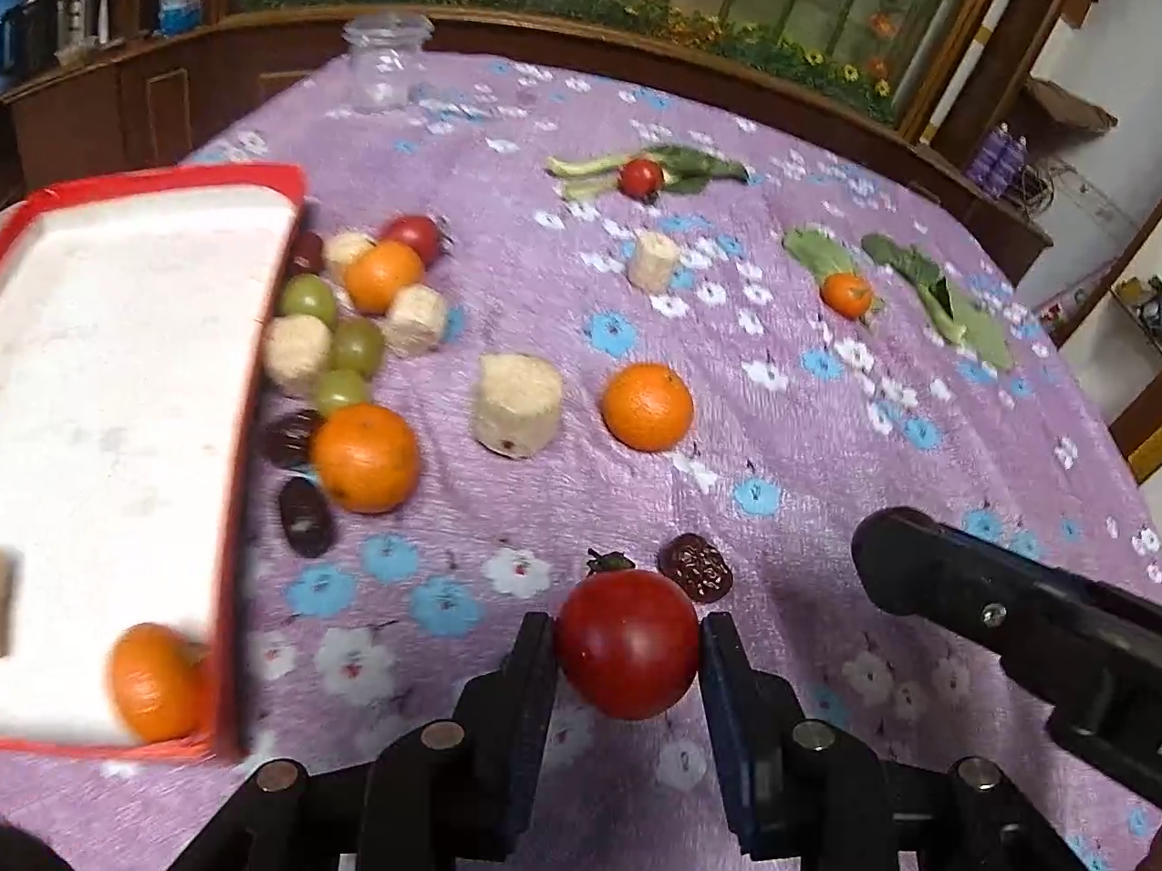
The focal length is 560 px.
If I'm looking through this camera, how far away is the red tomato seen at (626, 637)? 10.8cm
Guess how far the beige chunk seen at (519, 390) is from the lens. 19.2cm
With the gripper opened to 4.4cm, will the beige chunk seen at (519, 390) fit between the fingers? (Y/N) Y
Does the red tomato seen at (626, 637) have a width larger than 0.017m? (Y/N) Y
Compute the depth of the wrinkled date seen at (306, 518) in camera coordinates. 15.5cm
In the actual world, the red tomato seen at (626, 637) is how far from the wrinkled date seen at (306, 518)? 11.1cm
